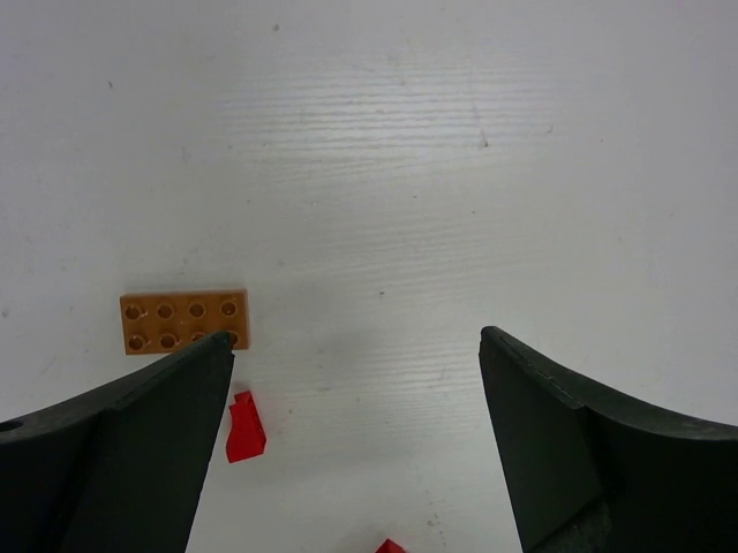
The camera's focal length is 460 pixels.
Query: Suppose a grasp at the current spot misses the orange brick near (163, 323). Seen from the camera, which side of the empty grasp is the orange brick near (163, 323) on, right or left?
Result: left
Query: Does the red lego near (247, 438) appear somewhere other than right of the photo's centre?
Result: yes
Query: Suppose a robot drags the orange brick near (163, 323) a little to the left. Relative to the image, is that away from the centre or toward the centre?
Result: away from the centre
